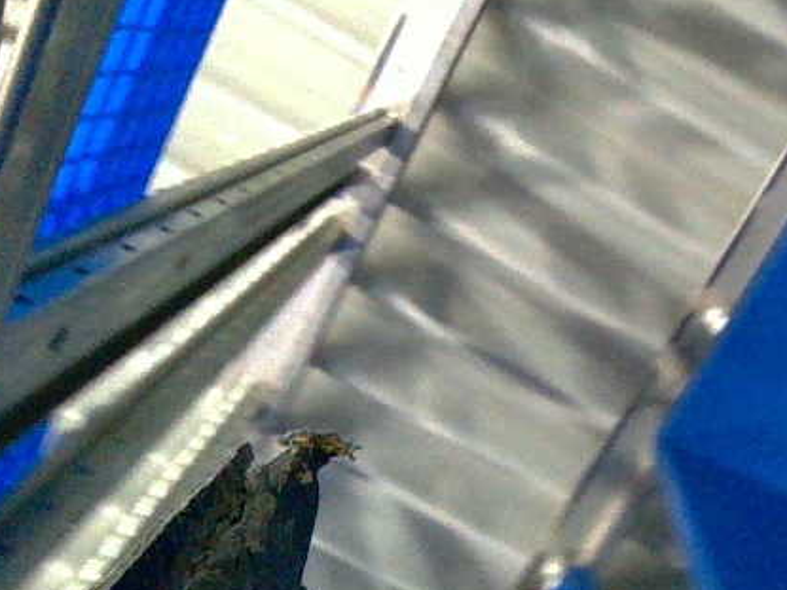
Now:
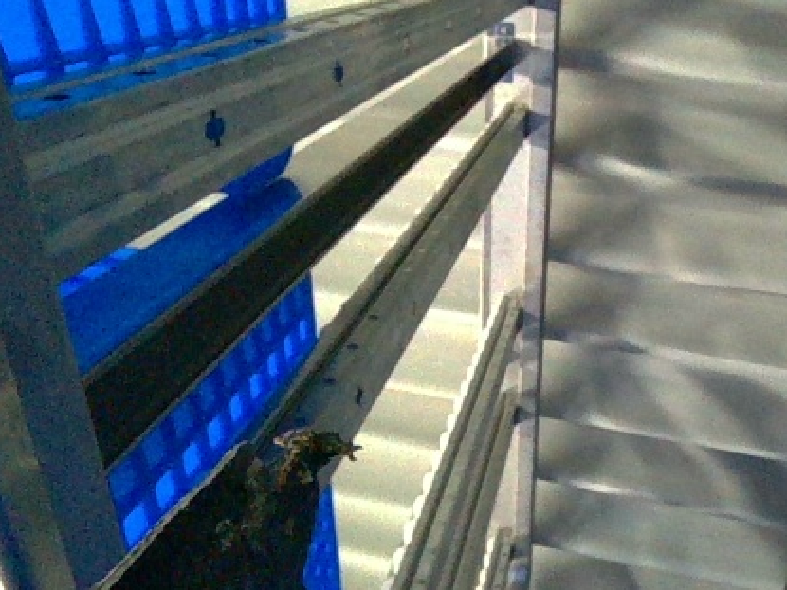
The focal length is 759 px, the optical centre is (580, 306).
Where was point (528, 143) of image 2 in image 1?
[333, 260]
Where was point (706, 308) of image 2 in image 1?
[438, 456]
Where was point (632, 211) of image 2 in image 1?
[403, 347]
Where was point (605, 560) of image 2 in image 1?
out of view
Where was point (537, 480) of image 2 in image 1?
hidden
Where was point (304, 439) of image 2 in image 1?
on the gripper
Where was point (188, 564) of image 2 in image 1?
on the gripper
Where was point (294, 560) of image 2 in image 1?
on the gripper
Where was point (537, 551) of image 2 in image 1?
out of view
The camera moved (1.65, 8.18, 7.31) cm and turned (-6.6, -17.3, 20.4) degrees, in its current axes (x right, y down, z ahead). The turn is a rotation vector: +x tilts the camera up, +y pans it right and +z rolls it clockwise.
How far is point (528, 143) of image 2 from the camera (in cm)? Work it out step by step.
In image 1: (333, 260)
Lens distortion: small
Without the rotation = (333, 260) rotated by (6.6, 17.3, -20.4) degrees = (549, 223)
Disparity in y = 223 - 143 = 80 px
Pixels from centre = 223 - 306 = -83 px
Depth = (focal length * move down - pixels from centre * move ahead) / disparity = (759 * 8.18 - (-83) * 7.31) / 80 = (6208.62 - (-606.73)) / 80 = 6815.35 / 80 = 85.2 cm
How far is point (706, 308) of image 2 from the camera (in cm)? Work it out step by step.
In image 1: (438, 456)
Lens distortion: small
Without the rotation = (438, 456) rotated by (6.6, 17.3, -20.4) degrees = (710, 367)
Disparity in y = 367 - 308 = 59 px
Pixels from centre = 367 - 306 = 61 px
Depth = (focal length * move down - pixels from centre * move ahead) / disparity = (759 * 8.18 - 61 * 7.31) / 59 = (6208.62 - 445.91) / 59 = 5762.71 / 59 = 97.7 cm
